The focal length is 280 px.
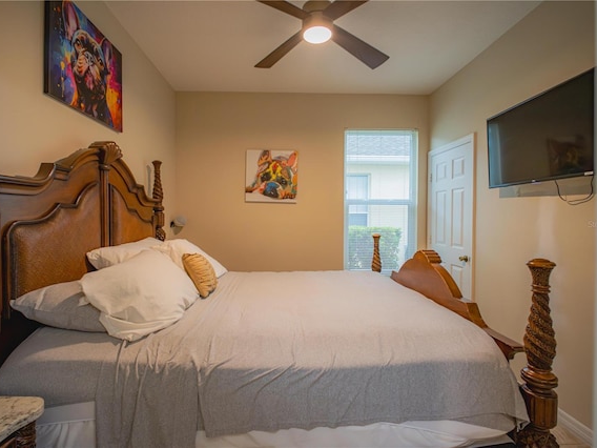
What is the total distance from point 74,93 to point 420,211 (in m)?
3.41

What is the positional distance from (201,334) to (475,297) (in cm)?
257

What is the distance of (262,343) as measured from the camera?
1.12 meters

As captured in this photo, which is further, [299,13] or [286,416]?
[299,13]

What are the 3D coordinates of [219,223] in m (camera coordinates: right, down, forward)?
(-0.95, -0.01, 3.31)

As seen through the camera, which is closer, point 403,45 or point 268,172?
point 403,45

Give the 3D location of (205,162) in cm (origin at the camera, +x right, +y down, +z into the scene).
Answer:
(-110, -72, 327)

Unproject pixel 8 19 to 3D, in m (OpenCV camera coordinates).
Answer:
(-1.25, -0.88, 1.17)

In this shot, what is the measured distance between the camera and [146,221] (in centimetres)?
227

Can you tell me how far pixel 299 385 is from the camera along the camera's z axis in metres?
1.03

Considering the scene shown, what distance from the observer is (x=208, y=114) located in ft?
10.7

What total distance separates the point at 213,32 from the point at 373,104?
1.97m

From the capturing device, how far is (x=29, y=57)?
4.19 ft

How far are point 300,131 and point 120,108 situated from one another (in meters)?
1.87

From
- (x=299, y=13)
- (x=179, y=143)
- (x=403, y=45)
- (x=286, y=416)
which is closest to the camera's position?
(x=286, y=416)

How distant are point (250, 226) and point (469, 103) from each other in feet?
8.37

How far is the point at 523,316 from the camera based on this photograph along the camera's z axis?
7.02 ft

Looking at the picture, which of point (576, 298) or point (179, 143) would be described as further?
point (179, 143)

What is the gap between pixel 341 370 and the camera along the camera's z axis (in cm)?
105

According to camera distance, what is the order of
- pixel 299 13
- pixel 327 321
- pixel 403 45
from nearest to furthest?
pixel 327 321, pixel 299 13, pixel 403 45

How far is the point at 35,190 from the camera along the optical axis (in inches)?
46.1

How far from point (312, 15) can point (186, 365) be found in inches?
73.9

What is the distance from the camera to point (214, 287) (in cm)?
182
